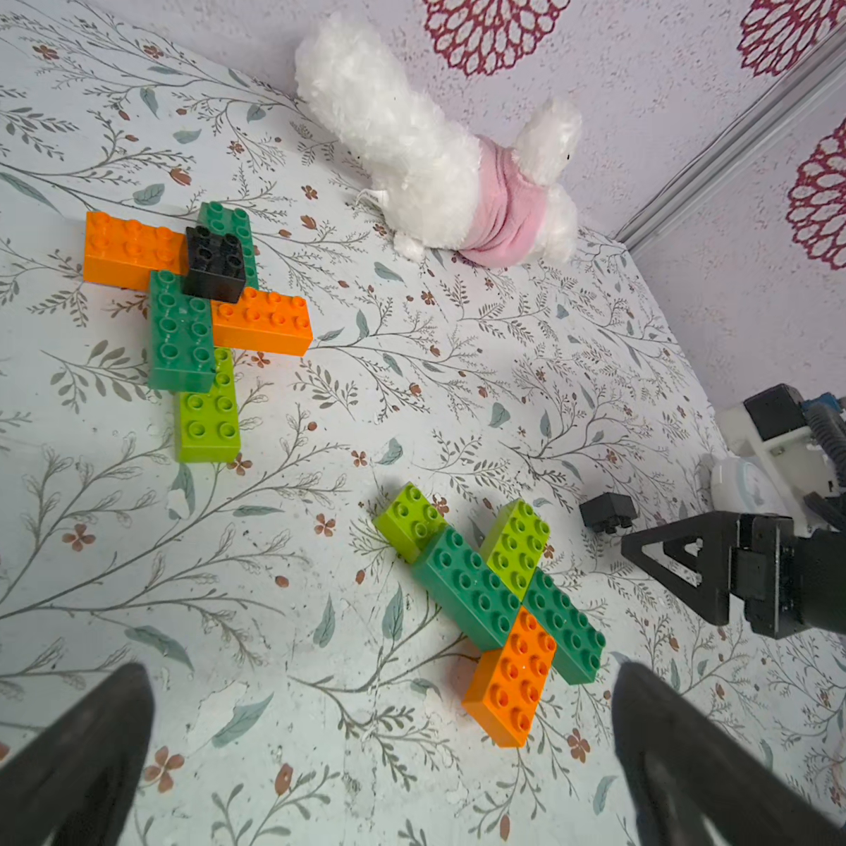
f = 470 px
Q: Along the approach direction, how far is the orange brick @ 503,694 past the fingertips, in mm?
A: approximately 105 mm
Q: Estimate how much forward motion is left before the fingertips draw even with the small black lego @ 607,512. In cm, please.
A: approximately 26.9 cm
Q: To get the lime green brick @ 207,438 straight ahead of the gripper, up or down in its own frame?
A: down
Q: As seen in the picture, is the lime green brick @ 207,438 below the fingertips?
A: no
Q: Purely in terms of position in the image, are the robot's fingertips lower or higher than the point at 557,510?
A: lower
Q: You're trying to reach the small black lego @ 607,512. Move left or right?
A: right
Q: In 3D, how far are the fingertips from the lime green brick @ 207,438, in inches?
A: approximately 7.8 in
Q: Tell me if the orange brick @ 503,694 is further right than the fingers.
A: yes
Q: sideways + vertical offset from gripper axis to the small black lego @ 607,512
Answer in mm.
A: 190 mm to the right and 166 mm down
